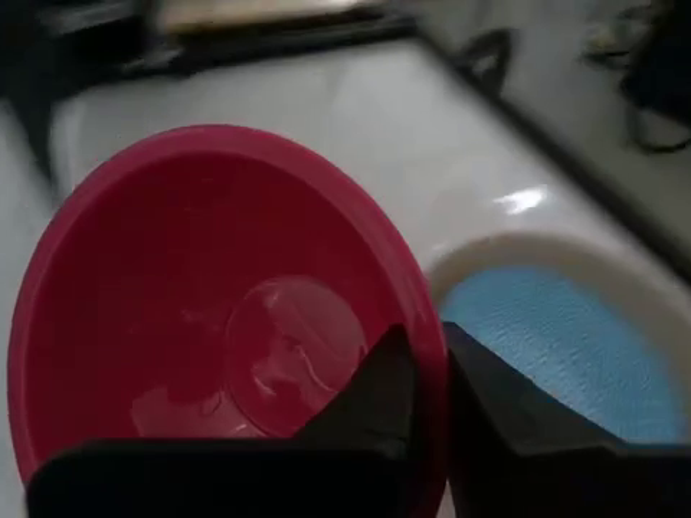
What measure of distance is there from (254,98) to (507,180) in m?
0.254

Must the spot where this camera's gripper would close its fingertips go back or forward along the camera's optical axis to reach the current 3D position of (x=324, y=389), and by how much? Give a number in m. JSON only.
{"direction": "forward", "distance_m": 0.030}

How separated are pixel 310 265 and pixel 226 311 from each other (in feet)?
0.108

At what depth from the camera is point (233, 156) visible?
0.360ft

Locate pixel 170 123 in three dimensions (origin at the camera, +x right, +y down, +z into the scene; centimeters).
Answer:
(-15.6, -12.2, 42.8)

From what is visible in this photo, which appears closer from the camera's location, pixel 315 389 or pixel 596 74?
pixel 315 389

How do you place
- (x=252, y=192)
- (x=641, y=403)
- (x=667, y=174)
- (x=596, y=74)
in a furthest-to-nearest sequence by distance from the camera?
(x=596, y=74) → (x=667, y=174) → (x=641, y=403) → (x=252, y=192)

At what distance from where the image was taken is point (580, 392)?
206 millimetres

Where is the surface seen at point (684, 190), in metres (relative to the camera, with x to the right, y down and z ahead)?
(1.330, -0.269, 1.734)

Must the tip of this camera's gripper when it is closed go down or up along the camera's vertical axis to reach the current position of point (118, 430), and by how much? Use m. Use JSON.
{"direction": "down", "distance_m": 0.030}

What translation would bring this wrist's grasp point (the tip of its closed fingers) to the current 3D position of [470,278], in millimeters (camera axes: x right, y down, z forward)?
(46, -9, 128)

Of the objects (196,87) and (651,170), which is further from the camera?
(651,170)

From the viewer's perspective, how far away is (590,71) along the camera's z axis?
2269 mm

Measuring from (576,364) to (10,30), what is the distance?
289mm

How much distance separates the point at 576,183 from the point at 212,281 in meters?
0.366

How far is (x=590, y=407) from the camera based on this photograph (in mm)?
202

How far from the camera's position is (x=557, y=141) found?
42.5cm

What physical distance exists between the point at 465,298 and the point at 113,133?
13.55 inches

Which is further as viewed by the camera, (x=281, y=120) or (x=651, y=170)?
(x=651, y=170)

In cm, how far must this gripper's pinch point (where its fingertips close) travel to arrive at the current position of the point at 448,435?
2.7

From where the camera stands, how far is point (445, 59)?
53.7cm

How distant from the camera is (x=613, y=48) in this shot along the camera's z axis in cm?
240.2

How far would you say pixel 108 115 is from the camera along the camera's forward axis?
429 mm

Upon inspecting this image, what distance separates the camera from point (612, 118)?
6.612ft

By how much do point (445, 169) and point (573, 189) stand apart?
0.115m

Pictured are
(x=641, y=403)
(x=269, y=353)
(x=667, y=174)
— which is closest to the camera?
(x=269, y=353)

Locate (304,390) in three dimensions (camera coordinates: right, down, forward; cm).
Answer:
(-1.2, 3.9, 14.0)
